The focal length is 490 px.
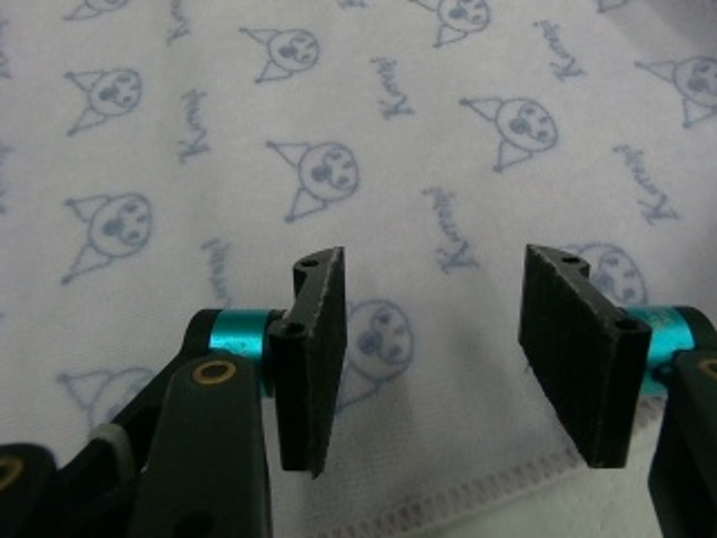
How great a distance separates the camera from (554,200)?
0.17m

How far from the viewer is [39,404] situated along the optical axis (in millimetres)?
156

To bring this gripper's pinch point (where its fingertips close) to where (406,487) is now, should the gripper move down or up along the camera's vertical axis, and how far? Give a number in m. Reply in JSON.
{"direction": "down", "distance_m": 0.056}

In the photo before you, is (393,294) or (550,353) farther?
(393,294)

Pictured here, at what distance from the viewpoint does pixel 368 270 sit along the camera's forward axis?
0.557ft

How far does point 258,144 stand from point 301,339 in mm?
130

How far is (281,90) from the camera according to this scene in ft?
0.65

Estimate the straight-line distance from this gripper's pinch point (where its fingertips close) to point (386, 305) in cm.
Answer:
5.3

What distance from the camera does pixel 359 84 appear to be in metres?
0.20

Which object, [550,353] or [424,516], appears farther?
[424,516]

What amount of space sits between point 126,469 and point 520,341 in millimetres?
83

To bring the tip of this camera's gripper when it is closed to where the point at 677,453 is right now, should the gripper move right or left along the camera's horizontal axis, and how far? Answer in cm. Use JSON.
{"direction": "right", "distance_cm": 3.1}

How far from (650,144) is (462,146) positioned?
73 millimetres

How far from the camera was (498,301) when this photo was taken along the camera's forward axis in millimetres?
161

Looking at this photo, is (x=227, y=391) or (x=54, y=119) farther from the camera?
(x=54, y=119)

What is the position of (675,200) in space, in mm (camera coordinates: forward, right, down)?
(171, 116, -25)

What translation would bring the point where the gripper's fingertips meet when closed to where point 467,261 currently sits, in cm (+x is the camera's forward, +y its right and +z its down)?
(5.6, 2.3, -1.1)

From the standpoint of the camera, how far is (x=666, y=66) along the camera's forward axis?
19.5 centimetres

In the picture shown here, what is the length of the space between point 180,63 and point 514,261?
155 millimetres

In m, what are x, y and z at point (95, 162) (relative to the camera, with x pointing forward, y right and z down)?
(0.191, -0.100, -0.041)

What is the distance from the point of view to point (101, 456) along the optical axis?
0.218ft

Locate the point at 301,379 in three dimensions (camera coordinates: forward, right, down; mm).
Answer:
(77, -9, 17)

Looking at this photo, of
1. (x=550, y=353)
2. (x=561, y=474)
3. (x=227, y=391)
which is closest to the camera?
(x=227, y=391)

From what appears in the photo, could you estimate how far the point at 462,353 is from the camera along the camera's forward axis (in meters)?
0.16

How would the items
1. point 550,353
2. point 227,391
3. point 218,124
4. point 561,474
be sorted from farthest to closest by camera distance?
1. point 218,124
2. point 561,474
3. point 550,353
4. point 227,391

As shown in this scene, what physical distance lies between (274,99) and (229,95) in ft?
0.06

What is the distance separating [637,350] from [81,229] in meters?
0.18
